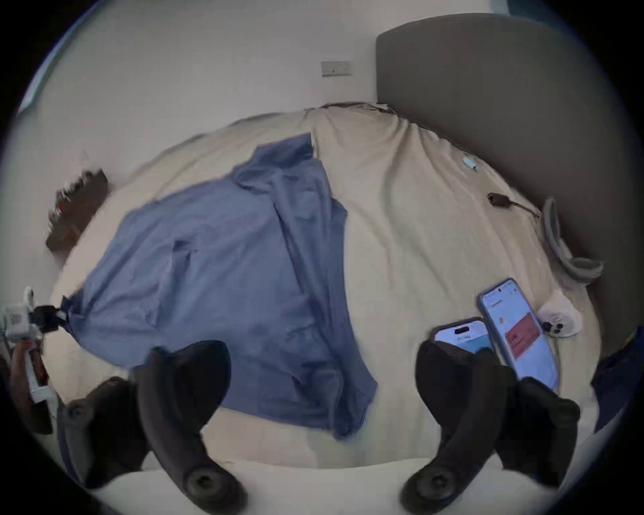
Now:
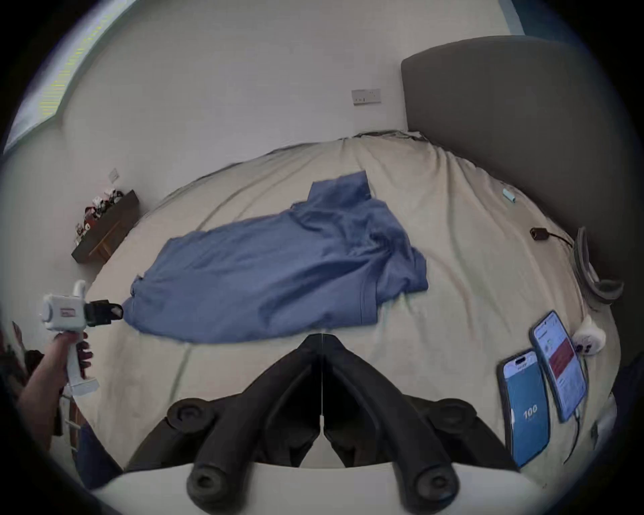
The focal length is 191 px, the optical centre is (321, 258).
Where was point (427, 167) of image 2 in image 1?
[383, 134]
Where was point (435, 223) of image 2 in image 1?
[372, 180]
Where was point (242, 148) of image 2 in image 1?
[207, 120]
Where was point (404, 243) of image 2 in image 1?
[328, 196]
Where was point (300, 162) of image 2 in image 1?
[258, 130]
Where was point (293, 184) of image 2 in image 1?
[244, 151]
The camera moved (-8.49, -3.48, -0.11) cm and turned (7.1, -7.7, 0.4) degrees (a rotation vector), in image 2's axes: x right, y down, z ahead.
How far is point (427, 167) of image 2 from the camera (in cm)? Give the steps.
Match in image 1: (383, 134)
Lens distortion: too large to triangulate
Depth ≈ 52.4 cm
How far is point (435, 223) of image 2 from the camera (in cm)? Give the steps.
Match in image 1: (372, 180)
Lens distortion: too large to triangulate
Depth ≈ 32.0 cm
